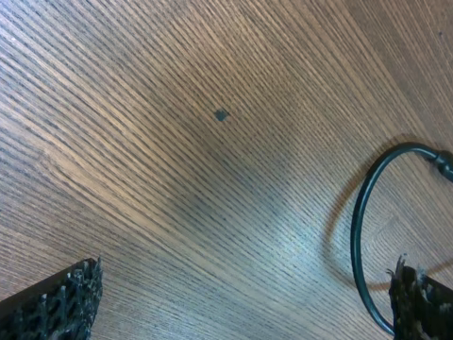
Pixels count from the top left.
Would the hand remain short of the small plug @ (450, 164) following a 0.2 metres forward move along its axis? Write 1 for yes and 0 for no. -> 0
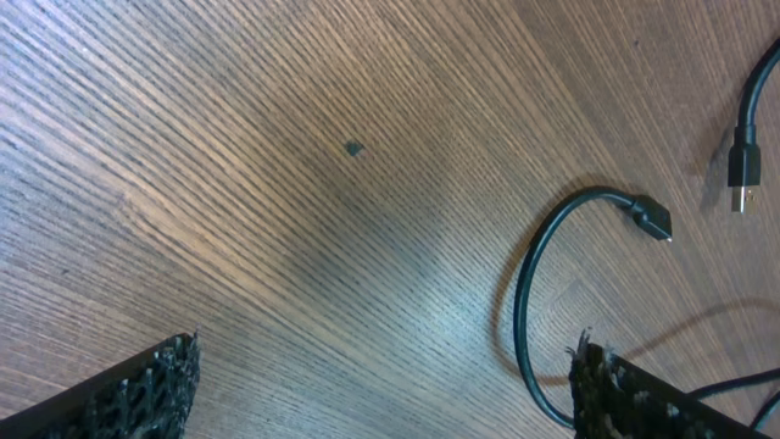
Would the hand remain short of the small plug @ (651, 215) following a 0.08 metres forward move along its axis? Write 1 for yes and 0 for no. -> 1
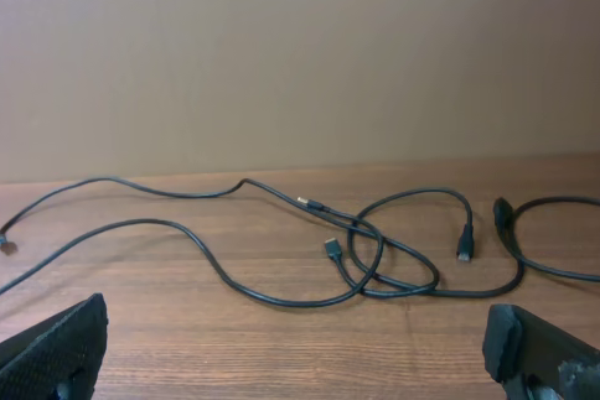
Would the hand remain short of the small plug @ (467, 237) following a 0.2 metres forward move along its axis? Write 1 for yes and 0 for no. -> 1
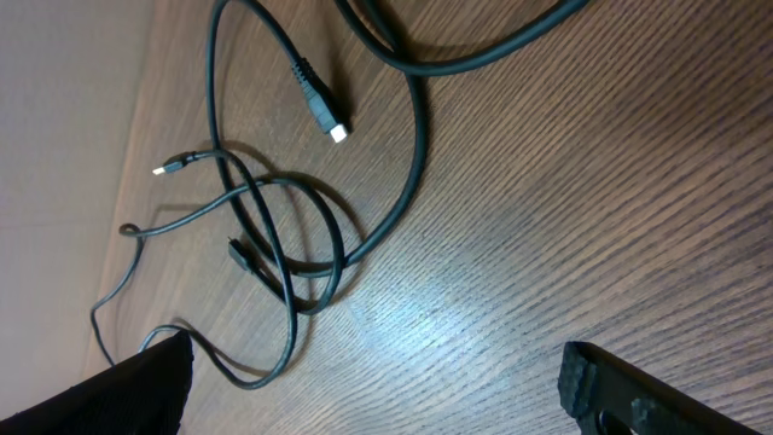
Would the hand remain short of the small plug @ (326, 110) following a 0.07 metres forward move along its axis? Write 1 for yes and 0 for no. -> 1
